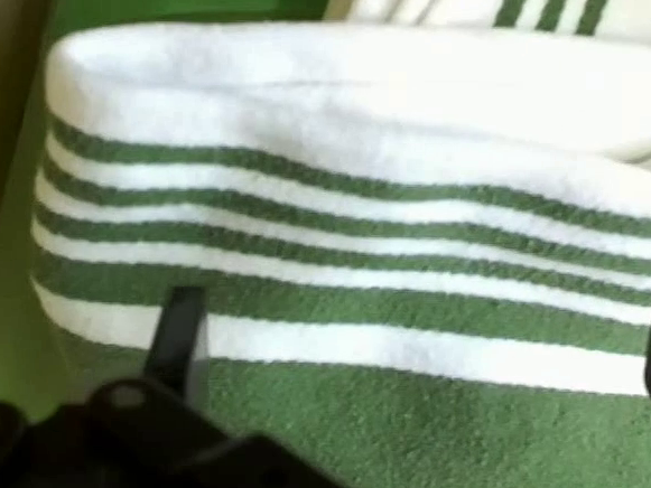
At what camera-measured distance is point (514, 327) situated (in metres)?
0.22

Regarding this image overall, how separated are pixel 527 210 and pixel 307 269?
54 millimetres

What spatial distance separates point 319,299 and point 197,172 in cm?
4.5

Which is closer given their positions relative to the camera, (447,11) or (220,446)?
(220,446)

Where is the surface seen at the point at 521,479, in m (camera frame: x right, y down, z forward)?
(0.052, 0.063, 0.225)

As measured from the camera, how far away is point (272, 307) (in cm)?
20.1

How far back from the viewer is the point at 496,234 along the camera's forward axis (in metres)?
0.20

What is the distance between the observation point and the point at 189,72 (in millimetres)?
180

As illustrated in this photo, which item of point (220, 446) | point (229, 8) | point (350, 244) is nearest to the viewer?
point (220, 446)

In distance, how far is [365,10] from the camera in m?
0.21

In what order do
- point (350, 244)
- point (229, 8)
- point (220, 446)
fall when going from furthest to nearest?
point (229, 8), point (350, 244), point (220, 446)

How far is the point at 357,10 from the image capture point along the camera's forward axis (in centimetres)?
21.4

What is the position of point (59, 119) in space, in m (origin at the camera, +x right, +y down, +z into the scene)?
(-0.057, -0.027, 0.171)

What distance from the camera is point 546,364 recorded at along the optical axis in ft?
0.72

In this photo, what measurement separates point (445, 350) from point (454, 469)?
33 mm

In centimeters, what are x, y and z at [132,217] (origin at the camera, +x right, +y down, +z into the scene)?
(-4.4, -0.6, 18.3)

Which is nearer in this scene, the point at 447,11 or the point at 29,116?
the point at 447,11

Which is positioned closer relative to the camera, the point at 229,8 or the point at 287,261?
the point at 287,261

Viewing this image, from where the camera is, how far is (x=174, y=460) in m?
0.10

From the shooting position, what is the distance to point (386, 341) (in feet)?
0.69

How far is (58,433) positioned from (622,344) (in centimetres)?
15.9

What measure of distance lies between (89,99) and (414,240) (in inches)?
3.24

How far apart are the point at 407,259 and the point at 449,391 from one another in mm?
41
